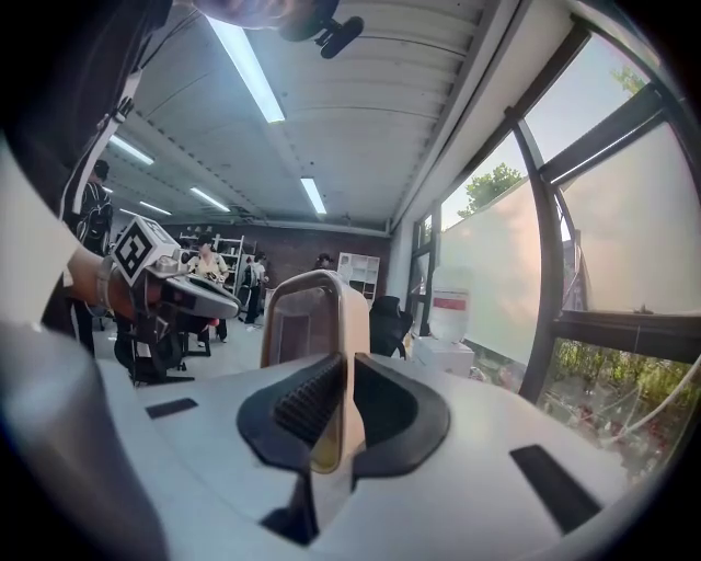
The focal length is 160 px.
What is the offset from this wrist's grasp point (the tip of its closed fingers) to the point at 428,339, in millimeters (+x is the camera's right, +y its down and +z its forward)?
(542, 375, 903)

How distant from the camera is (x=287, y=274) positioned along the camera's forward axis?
438.9 cm

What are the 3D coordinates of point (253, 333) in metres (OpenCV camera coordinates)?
(-1.736, 1.056, 2.675)

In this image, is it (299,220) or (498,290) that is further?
(299,220)

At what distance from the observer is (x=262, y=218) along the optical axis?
4.47 metres

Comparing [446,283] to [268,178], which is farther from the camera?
[268,178]

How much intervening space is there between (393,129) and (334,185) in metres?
1.60

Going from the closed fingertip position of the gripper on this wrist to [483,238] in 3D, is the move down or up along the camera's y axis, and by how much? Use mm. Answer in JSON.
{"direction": "up", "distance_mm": 406}

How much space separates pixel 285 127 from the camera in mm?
1582

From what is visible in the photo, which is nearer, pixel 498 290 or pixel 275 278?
pixel 498 290

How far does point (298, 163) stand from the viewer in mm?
2297

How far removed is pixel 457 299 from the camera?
2.804 ft

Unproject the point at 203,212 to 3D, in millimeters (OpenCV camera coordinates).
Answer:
(-4614, -2012, 4030)

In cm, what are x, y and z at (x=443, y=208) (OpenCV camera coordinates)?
(141.5, -100.9, 220.1)

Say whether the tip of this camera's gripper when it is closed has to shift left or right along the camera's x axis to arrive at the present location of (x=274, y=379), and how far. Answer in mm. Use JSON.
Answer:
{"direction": "left", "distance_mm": 29}

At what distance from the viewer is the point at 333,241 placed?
14.480ft

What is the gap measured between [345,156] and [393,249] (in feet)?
8.00

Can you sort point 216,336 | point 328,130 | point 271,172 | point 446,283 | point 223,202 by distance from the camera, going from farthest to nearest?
1. point 223,202
2. point 271,172
3. point 216,336
4. point 328,130
5. point 446,283

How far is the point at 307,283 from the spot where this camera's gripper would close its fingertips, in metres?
0.07

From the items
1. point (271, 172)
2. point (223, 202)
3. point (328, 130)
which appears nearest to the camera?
point (328, 130)

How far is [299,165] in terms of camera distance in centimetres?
235.1

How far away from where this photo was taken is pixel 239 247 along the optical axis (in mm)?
4129

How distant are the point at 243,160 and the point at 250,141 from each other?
55.2 cm

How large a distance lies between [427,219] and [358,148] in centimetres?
175.8

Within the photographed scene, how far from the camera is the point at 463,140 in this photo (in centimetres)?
111.7

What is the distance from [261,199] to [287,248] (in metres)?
1.46

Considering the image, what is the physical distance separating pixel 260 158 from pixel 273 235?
250.1 cm
